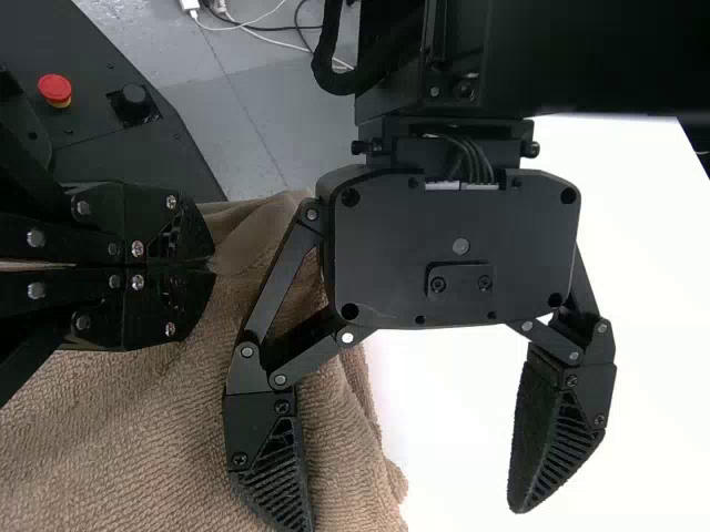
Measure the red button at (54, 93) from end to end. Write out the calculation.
True span ≈ 4.7 cm
Endpoints: (54, 73), (54, 106)
Span in the image = 106 − 73 = 33 px
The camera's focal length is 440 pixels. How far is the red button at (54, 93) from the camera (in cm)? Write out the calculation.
Depth = focal length × true span ÷ span in the image = 440 × 4.7 ÷ 33 = 62.7 cm
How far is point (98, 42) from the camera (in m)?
0.702
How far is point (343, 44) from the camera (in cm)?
135.1
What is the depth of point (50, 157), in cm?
61.7
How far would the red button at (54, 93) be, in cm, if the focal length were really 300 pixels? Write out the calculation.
Depth = focal length × true span ÷ span in the image = 300 × 4.7 ÷ 33 = 42.7 cm
